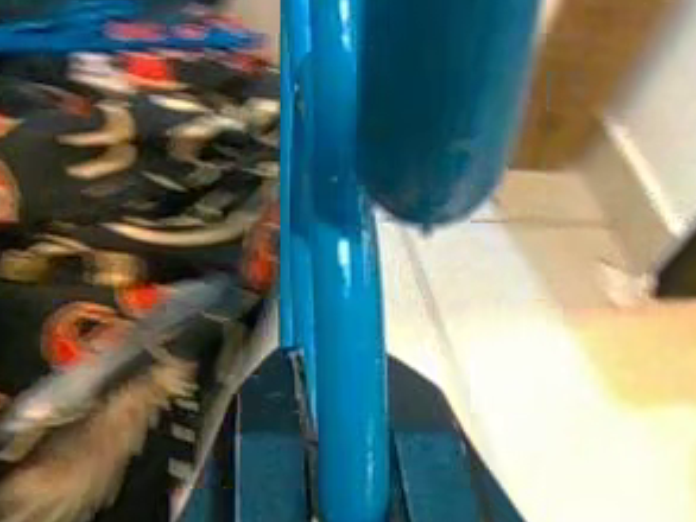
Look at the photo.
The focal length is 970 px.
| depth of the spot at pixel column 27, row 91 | 0.484 meters. |
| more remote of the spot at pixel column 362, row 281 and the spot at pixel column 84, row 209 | The spot at pixel column 84, row 209. |
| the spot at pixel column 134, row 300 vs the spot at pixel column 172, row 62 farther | The spot at pixel column 172, row 62. |
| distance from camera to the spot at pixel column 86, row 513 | 0.443 meters. |
